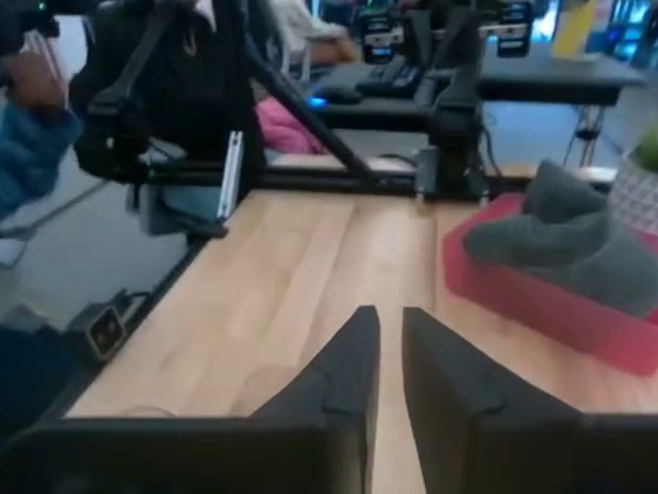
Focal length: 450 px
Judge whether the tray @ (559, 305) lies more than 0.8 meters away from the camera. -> no
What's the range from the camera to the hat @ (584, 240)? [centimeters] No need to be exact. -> 44 centimeters
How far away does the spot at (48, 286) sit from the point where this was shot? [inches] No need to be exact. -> 69 inches
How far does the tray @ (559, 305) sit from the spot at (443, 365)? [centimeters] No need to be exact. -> 43 centimeters
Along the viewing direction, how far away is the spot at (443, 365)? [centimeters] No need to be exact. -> 7 centimeters
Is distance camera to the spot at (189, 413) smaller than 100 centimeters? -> yes
